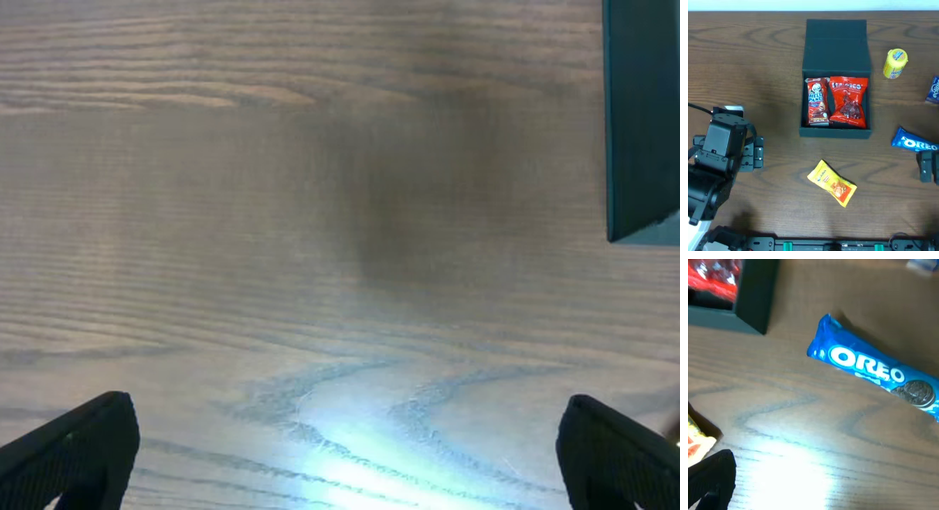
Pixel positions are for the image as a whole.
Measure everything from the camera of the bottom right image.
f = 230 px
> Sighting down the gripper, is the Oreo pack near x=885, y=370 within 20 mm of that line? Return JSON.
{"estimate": false}
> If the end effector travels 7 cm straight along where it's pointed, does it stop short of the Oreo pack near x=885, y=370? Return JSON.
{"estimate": true}
